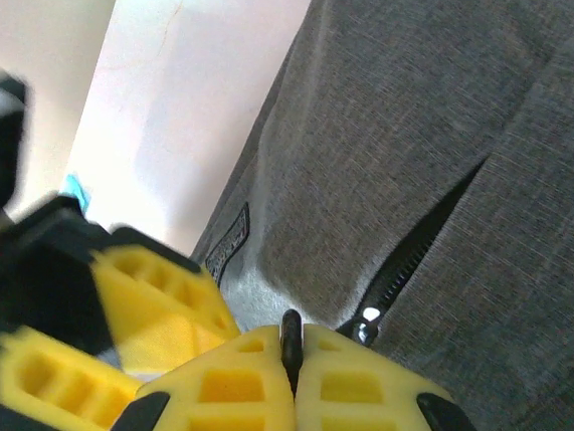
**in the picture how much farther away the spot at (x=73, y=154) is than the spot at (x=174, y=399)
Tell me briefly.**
511 millimetres, approximately.

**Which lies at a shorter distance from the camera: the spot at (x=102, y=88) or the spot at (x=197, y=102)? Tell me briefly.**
The spot at (x=197, y=102), it seems.

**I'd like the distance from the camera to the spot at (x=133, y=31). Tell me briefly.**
479 millimetres, roughly.

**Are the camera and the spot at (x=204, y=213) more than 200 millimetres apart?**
Yes.

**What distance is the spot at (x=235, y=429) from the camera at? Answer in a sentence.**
That's 61 millimetres.

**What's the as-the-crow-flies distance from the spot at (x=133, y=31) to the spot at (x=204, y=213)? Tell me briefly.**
295 millimetres or so.

